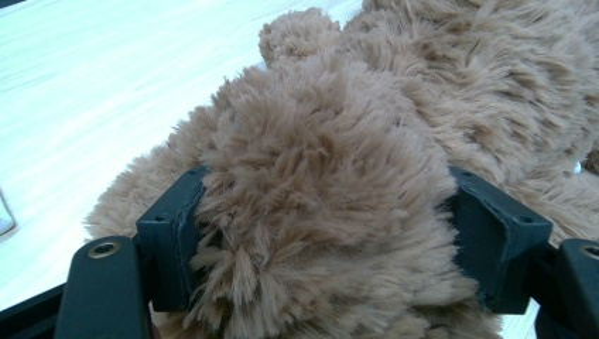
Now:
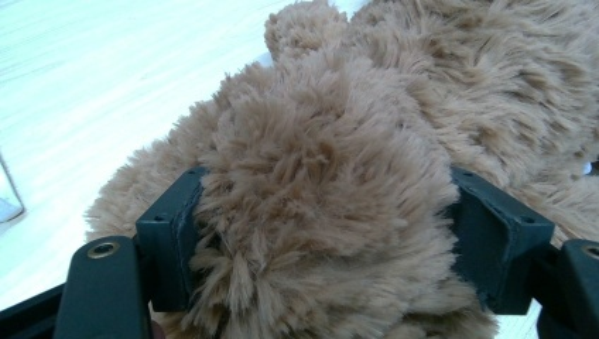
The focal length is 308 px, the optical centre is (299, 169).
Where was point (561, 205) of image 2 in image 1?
[557, 201]
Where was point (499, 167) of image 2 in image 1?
[495, 164]
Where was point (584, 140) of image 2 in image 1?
[573, 137]
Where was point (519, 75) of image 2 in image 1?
[509, 75]
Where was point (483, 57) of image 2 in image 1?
[474, 58]
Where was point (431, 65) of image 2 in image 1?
[424, 68]
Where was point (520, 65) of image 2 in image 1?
[509, 66]
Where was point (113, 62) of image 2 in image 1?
[107, 75]
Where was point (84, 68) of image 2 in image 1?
[77, 81]
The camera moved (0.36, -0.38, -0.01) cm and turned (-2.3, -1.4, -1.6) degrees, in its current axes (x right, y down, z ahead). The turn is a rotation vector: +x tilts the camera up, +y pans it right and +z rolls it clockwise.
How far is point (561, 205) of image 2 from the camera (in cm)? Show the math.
Same point in image 1: (557, 201)
Lens distortion: small
Without the rotation = (557, 201) rotated by (2.3, 1.4, 1.6) degrees = (568, 197)
Parallax in y = 197 - 205 = -8 px, too small to triangulate
Estimated depth ≈ 11.6 cm
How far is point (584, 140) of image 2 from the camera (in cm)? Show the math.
Same point in image 1: (573, 137)
Lens distortion: small
Without the rotation = (573, 137) rotated by (2.3, 1.4, 1.6) degrees = (589, 132)
Parallax in y = 132 - 140 = -8 px, too small to triangulate
Estimated depth ≈ 13.8 cm
